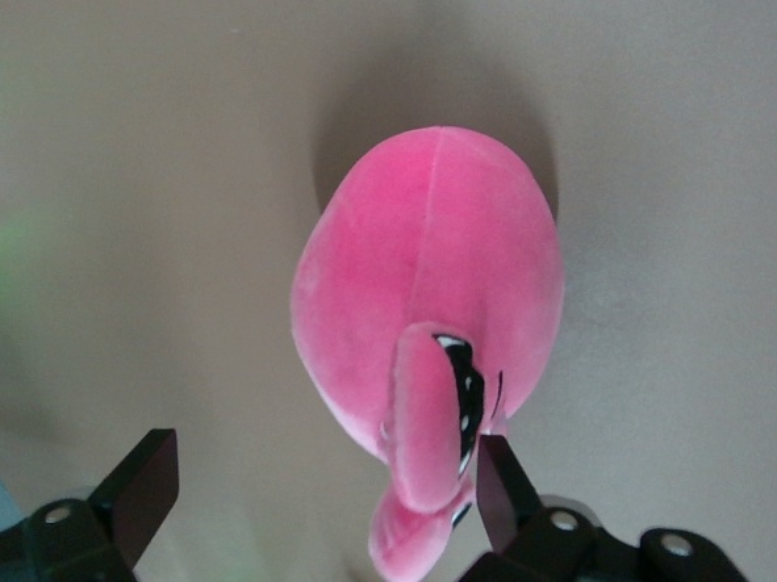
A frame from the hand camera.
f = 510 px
how much further forward from fingertips to the pink toy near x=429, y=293 -> 3.6 centimeters
how far to strafe and how far to raise or lower to aim at the pink toy -> 3.7 centimeters to the right, 5.1 centimeters up
